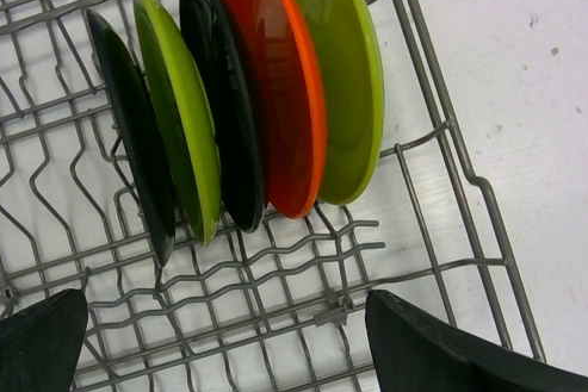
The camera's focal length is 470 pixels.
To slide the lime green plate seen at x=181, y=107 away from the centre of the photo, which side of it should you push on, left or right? Right.
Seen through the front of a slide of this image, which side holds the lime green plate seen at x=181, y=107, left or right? Left.
